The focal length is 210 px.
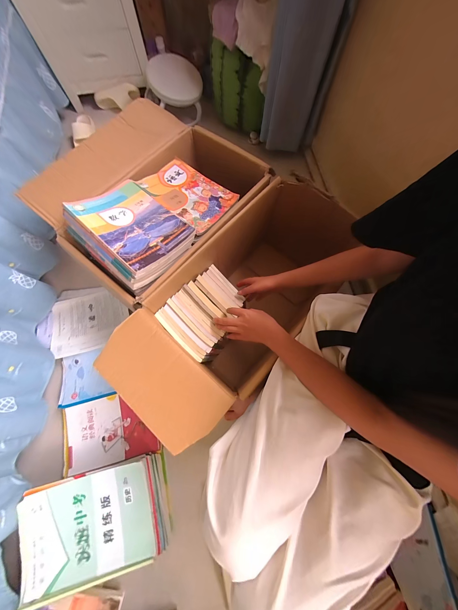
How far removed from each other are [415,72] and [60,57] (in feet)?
4.820

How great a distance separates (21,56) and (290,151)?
3.773 ft

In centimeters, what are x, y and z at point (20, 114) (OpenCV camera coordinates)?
(-79.4, -72.6, 81.3)

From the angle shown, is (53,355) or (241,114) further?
(241,114)

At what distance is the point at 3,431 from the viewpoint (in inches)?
20.79

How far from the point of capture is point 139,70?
107.1 centimetres

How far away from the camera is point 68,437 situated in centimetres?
64.8

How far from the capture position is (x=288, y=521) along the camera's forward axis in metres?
0.291

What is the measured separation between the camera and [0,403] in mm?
532

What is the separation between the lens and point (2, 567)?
0.494 metres

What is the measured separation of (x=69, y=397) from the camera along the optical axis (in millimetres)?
679

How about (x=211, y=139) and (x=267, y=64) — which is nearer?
(x=211, y=139)

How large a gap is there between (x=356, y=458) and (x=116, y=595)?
0.717 meters

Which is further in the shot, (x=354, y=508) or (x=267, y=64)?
(x=267, y=64)

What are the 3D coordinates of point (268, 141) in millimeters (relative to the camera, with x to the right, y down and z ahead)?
(168, -691, 907)

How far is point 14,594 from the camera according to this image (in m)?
0.478

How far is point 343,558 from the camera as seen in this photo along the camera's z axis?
0.291 m

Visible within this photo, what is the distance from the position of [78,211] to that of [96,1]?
3.567 ft

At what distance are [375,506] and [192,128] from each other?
98.8cm

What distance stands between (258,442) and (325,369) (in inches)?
6.47

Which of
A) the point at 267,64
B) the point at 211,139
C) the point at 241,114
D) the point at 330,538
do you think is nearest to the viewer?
the point at 330,538

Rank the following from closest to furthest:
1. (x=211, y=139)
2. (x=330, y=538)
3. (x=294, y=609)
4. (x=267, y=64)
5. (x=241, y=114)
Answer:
(x=294, y=609)
(x=330, y=538)
(x=211, y=139)
(x=267, y=64)
(x=241, y=114)

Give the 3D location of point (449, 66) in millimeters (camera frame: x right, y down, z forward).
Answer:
(496, -538, 485)
